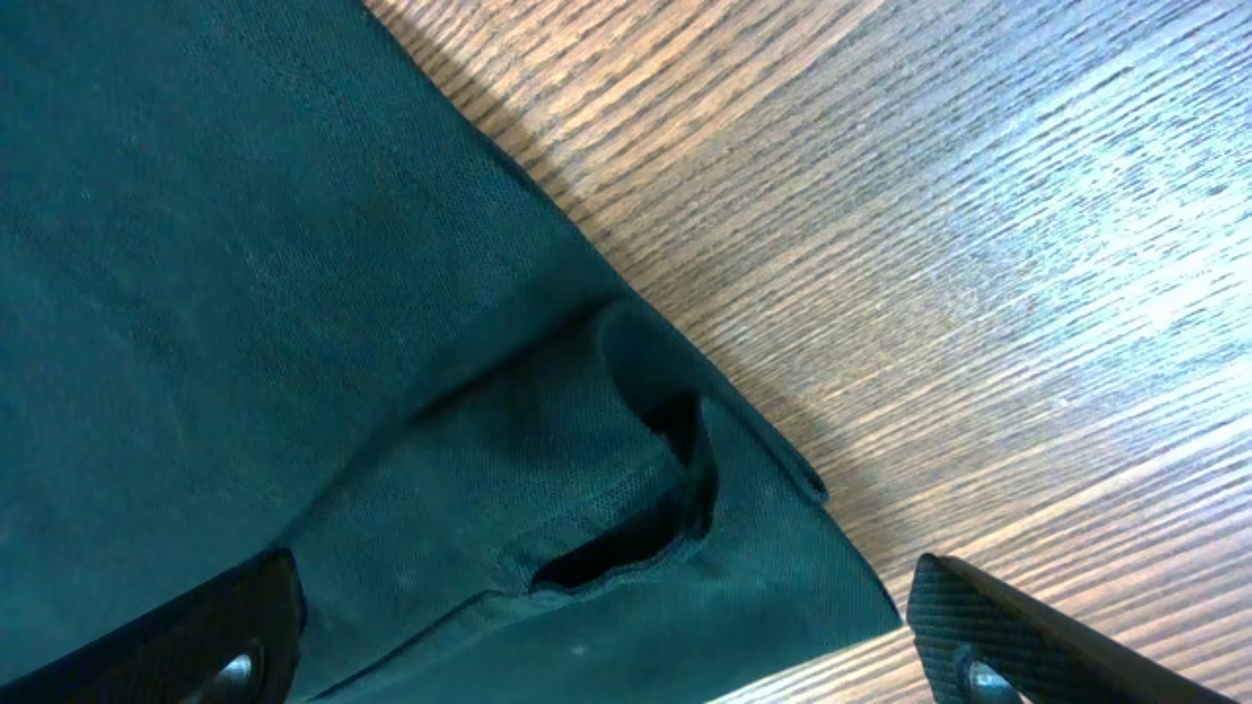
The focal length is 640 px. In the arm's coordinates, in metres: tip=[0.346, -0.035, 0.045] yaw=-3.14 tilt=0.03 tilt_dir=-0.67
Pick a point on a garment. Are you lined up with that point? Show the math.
Garment: at (341, 368)
Where the gripper would land: (626, 423)
Gap right in the image ≈ -0.065 m
Gap up in the image ≈ 0.007 m
Image right, in the arm's axes = (cos(yaw), sin(yaw)) = (cos(-3.14), sin(-3.14)) = (-1.000, -0.002)
Image up, in the arm's axes = (-sin(yaw), cos(yaw)) = (0.002, -1.000)
Move = gap right × image right + gap up × image up = -0.065 × (-1.000, -0.002) + 0.007 × (0.002, -1.000) = (0.065, -0.007) m
Target = tip + move = (0.346, -0.035) + (0.065, -0.007) = (0.411, -0.042) m
Length of the move = √(0.065² + (-0.007)²) = 0.065 m
Lined up (within 0.02 m)? 0.065 ≥ 0.02, so no
